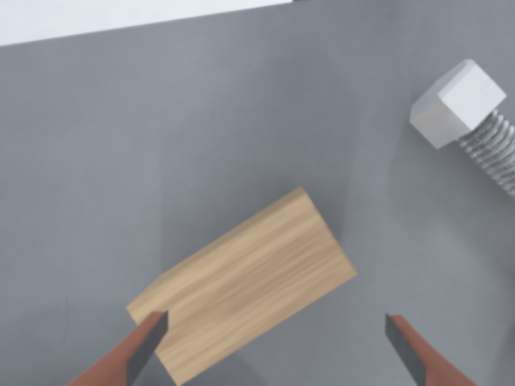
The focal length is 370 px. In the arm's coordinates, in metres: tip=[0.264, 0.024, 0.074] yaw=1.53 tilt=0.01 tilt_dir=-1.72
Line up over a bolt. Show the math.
Bolt: at (490, 139)
Where the gripper would land: (277, 294)
Gap right in the image ≈ 0.083 m
Gap up in the image ≈ 0.057 m
Image right, in the arm's axes = (cos(yaw), sin(yaw)) = (cos(1.53), sin(1.53)) = (0.041, 0.999)
Image up, in the arm's axes = (-sin(yaw), cos(yaw)) = (-0.999, 0.041)
Move = gap right × image right + gap up × image up = 0.083 × (0.041, 0.999) + 0.057 × (-0.999, 0.041) = (-0.054, 0.085) m
New position = tip + move = (0.264, 0.024) + (-0.054, 0.085) = (0.210, 0.109) m
Length of the move = √((-0.054)² + 0.085²) = 0.101 m
Lined up before the move (within 0.02 m)? 0.101 ≥ 0.02, so no
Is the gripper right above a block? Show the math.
Block: at (243, 285)
Where the gripper would land: (277, 294)
Gap right in the image ≈ -0.012 m
Gap up in the image ≈ 0.004 m
Image right, in the arm's axes = (cos(yaw), sin(yaw)) = (cos(1.53), sin(1.53)) = (0.041, 0.999)
Image up, in the arm's axes = (-sin(yaw), cos(yaw)) = (-0.999, 0.041)
Move = gap right × image right + gap up × image up = -0.012 × (0.041, 0.999) + 0.004 × (-0.999, 0.041) = (-0.004, -0.012) m
New position = tip + move = (0.264, 0.024) + (-0.004, -0.012) = (0.260, 0.012) m
Length of the move = √((-0.004)² + (-0.012)²) = 0.013 m
Lined up (within 0.02 m)? 0.013 < 0.02, so yes
